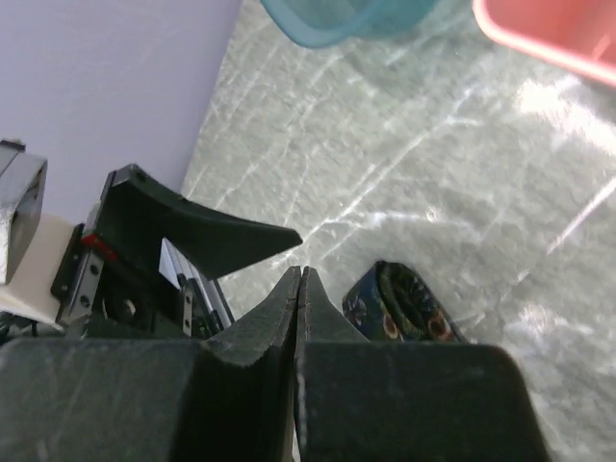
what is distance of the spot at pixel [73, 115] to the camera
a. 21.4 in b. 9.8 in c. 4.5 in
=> a
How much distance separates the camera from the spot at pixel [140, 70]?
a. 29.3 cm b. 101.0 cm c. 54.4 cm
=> c
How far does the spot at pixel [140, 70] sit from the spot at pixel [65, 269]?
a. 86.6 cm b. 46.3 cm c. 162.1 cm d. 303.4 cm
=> b
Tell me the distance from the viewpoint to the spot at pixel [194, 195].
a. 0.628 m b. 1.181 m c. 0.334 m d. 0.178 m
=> a
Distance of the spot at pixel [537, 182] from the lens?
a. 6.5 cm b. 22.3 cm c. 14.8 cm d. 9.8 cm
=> b
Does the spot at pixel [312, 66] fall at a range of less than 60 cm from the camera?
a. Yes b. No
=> a
